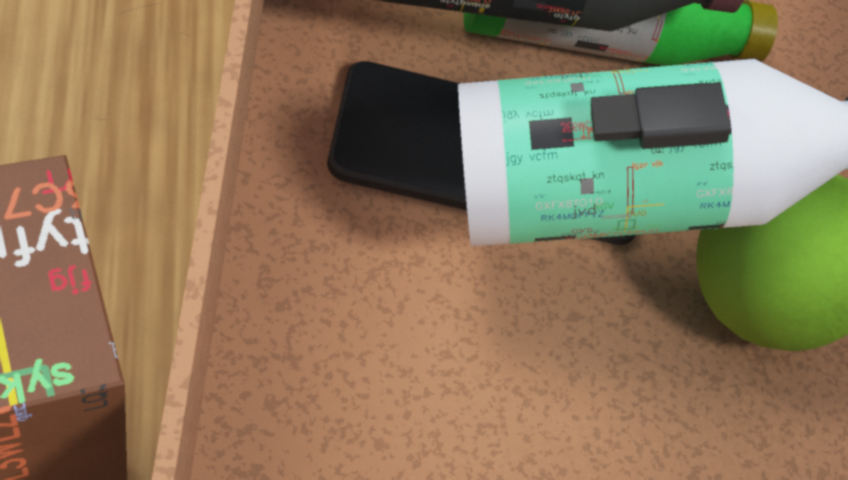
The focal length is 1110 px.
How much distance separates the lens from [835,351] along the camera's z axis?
0.496 meters

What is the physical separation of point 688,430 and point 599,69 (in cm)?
19.8

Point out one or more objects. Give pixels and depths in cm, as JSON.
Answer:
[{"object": "plug", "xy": [663, 116], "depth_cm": 38.4}]

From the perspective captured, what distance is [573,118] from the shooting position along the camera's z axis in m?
0.400

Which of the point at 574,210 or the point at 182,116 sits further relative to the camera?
the point at 182,116

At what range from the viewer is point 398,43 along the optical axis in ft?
1.788

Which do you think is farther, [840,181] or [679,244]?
[679,244]

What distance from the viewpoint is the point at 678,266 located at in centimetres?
50.4

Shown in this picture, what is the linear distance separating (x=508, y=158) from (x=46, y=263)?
7.43 inches

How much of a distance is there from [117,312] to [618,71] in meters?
0.216

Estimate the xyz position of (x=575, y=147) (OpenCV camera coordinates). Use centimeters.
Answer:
(5.4, -3.3, 39.8)

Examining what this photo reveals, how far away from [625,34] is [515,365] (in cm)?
18.2

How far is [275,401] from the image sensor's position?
0.426 meters

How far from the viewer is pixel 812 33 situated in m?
0.616

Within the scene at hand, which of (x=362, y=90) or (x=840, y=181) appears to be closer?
(x=840, y=181)

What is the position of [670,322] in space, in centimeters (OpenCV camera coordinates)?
(10.8, 3.6, 48.6)

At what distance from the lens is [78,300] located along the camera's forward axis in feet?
0.827

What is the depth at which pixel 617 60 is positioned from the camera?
1.873 ft
